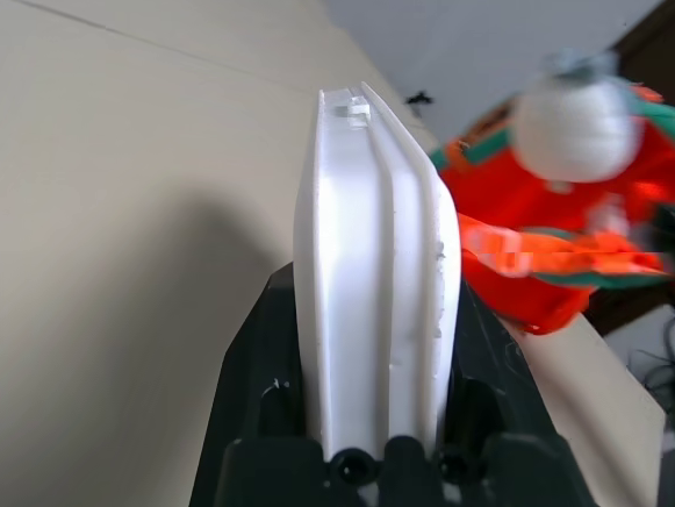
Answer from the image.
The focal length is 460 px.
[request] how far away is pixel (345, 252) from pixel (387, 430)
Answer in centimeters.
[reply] 3.0 centimeters.
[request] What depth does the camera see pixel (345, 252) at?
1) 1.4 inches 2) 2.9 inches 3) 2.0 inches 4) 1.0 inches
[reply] 2) 2.9 inches
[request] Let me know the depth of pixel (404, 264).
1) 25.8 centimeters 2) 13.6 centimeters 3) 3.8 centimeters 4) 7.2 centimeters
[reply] 4) 7.2 centimeters
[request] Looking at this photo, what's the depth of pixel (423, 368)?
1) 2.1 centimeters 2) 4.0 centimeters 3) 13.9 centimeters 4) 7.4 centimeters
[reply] 4) 7.4 centimeters
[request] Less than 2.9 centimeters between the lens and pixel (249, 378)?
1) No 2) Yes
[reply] 1) No
